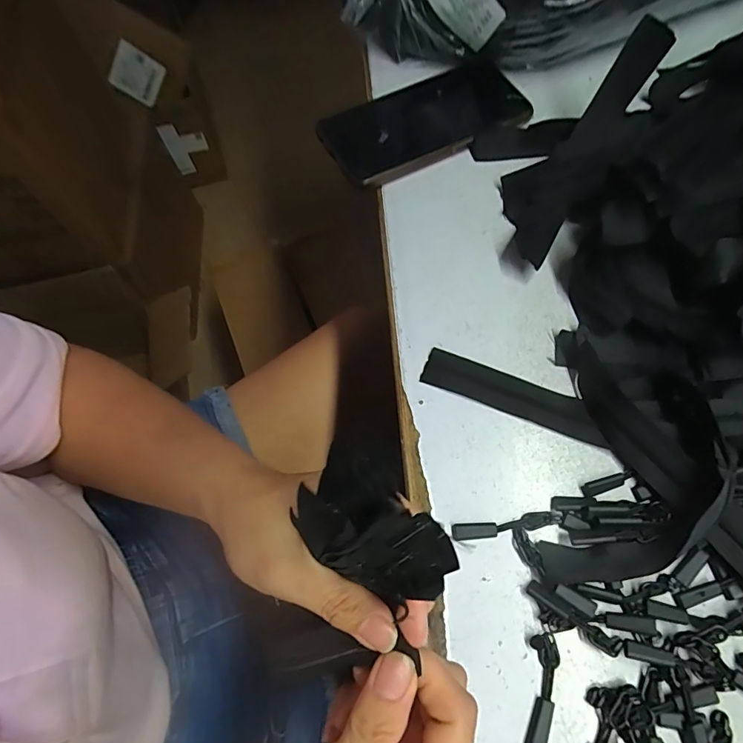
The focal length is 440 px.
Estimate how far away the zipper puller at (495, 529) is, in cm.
25.1
